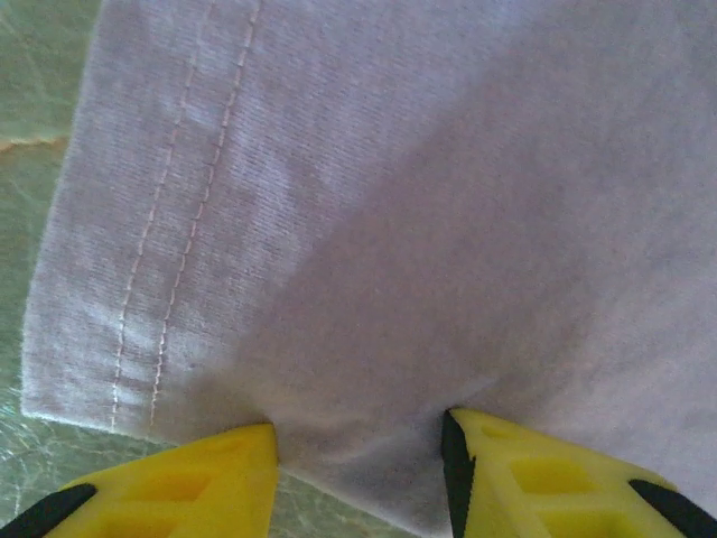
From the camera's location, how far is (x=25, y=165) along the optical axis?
0.248 feet

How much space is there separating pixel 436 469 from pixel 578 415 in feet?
0.11

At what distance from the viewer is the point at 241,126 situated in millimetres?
71

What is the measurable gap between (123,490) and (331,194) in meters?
0.06

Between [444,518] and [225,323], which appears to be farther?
[444,518]

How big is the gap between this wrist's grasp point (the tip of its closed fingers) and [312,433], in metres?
0.01

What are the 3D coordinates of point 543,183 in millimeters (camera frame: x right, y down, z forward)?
(31, -14, 72)

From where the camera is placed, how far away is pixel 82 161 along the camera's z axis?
2.95 inches

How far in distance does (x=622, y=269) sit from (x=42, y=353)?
0.11 meters

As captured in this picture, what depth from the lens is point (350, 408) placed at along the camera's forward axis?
93mm

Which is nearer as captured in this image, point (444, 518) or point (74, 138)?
point (74, 138)

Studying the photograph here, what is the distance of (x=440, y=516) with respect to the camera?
0.10 m

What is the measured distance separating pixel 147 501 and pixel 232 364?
29 millimetres

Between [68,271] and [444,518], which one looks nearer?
[68,271]

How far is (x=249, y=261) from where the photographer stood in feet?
0.26

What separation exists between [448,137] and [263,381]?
0.189 ft

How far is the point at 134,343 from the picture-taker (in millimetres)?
85

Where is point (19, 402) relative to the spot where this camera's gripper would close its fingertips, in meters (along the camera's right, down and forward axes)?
(-0.076, -0.005, 0.004)

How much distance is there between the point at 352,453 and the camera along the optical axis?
9.8cm

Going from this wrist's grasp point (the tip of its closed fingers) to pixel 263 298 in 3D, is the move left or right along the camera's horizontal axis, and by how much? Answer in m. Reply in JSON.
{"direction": "left", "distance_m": 0.018}

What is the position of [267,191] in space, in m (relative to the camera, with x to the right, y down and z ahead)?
(-0.015, -0.013, 0.075)

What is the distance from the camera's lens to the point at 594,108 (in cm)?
6.7

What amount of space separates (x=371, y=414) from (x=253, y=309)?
0.03 m

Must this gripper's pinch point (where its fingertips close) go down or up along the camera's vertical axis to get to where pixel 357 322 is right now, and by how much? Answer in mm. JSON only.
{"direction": "up", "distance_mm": 25}

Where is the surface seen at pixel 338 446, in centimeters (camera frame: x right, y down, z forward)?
(-0.3, 3.9, 9.7)
